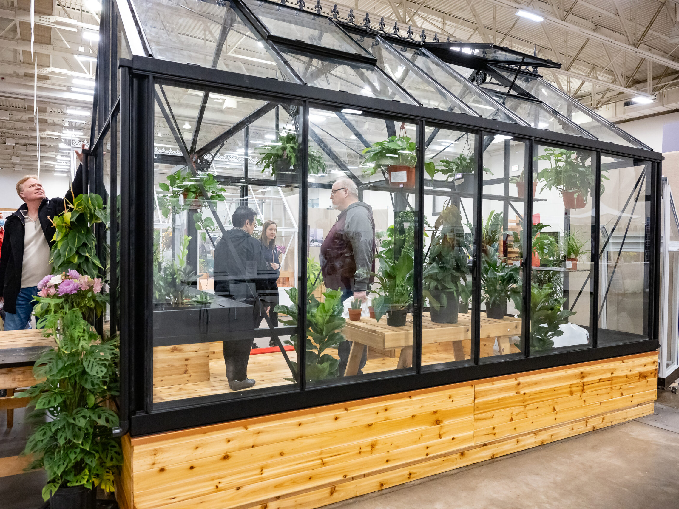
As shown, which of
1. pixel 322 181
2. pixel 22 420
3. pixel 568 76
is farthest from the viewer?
pixel 568 76

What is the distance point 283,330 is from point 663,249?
425cm

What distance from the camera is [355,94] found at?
2895 mm

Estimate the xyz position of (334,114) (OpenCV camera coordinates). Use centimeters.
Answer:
(-3, -83, 284)

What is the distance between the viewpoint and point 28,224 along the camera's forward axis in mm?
3642

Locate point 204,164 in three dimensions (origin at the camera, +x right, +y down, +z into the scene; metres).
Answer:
(-0.76, -0.50, 2.65)

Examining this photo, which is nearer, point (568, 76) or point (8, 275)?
point (8, 275)

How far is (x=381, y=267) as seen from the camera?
309 cm

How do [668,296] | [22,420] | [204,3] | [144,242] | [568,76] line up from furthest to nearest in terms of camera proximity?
[568,76]
[668,296]
[22,420]
[204,3]
[144,242]

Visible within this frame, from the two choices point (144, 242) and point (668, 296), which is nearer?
point (144, 242)

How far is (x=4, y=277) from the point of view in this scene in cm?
361

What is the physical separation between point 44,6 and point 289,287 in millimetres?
7867

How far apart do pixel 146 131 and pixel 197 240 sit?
592 mm

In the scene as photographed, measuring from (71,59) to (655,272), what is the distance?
1171 centimetres

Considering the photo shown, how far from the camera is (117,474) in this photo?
104 inches

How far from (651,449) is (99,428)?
12.7ft

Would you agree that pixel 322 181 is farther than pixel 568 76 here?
No

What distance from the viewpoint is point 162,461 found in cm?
226

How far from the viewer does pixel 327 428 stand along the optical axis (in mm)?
2733

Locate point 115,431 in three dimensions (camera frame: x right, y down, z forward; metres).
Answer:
(-1.05, 0.83, 2.21)

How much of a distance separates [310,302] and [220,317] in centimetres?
52

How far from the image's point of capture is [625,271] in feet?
14.7

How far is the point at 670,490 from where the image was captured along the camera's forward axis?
3072 mm
